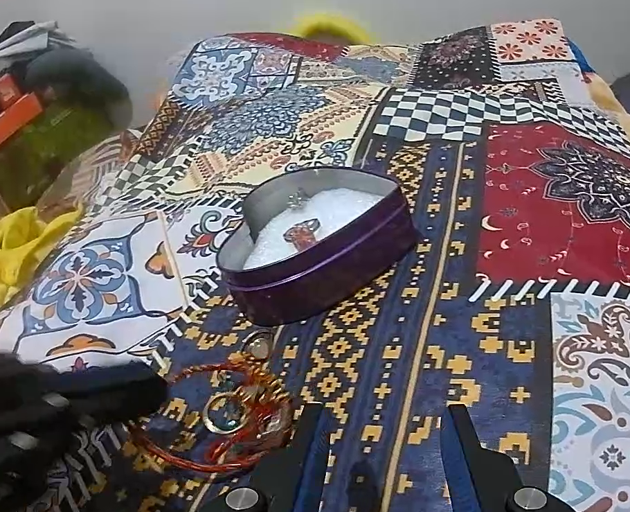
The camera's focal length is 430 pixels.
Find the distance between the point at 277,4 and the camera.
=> 1.310m
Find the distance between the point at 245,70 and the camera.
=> 0.652m
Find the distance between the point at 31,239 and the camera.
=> 0.680m
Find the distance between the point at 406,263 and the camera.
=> 0.214m
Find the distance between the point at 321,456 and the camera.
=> 0.099m
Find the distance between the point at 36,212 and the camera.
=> 0.772m
